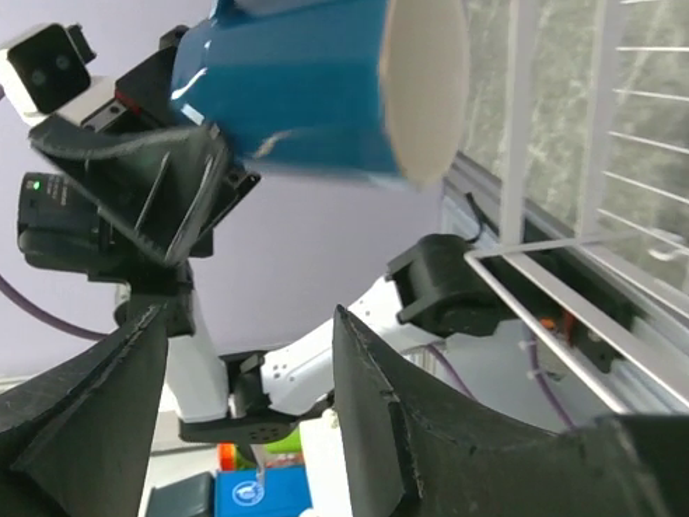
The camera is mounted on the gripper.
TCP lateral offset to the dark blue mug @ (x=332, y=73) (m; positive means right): 0.026
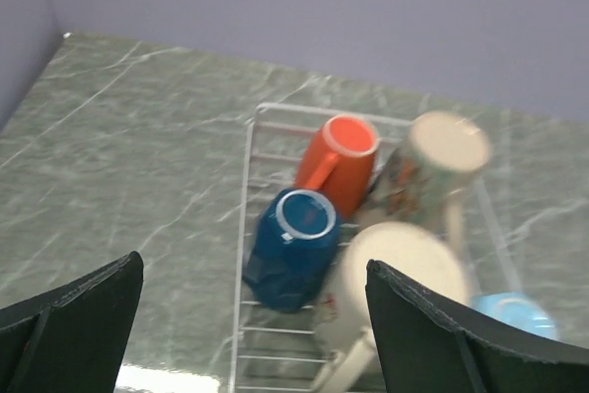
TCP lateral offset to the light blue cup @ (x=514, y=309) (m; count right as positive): 0.193
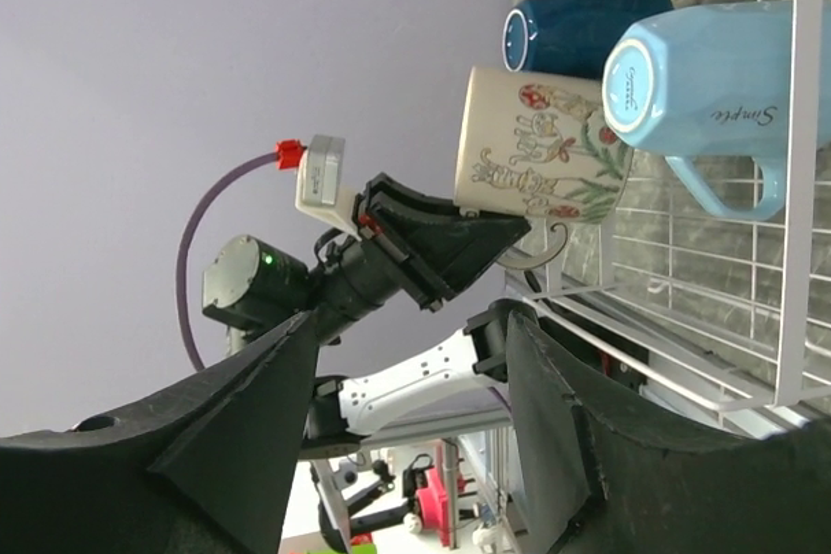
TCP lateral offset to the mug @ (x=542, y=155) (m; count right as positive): 0.078
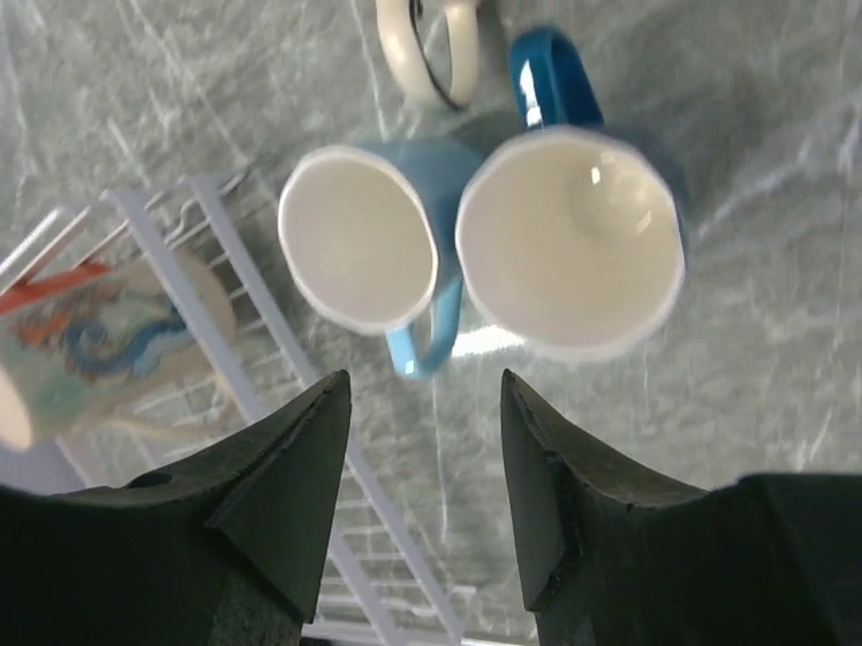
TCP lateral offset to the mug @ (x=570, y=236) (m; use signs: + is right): 0.057
